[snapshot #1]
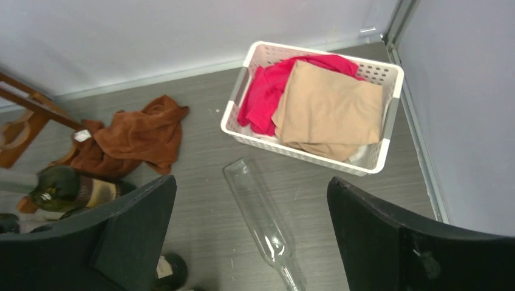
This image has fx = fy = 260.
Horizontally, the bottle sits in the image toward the left.
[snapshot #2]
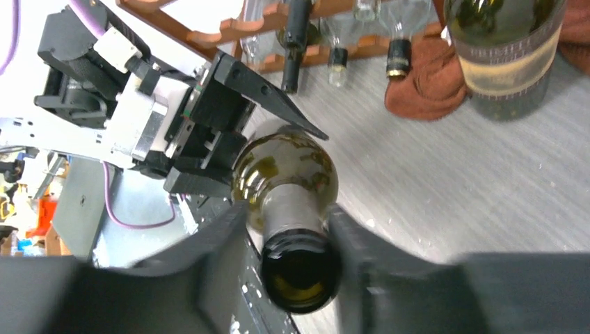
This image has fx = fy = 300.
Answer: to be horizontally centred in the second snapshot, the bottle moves left.
